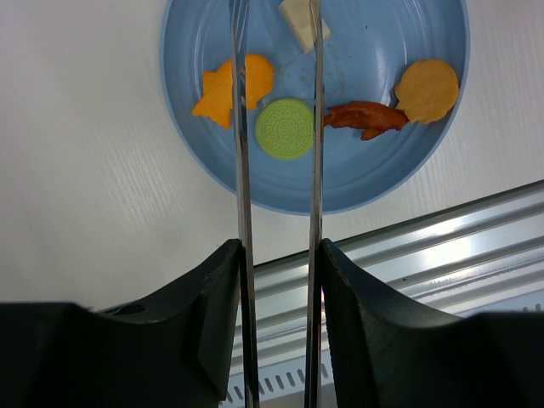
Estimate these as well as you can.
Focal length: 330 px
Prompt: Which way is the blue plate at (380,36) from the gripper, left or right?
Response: right

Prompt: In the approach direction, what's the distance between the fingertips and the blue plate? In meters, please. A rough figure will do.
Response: 0.15

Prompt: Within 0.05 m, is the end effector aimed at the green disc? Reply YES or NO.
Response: YES.

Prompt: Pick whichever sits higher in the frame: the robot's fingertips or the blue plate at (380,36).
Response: The blue plate at (380,36).

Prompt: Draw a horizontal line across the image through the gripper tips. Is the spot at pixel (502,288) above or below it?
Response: Below.

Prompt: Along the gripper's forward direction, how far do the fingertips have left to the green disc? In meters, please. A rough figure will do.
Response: 0.11

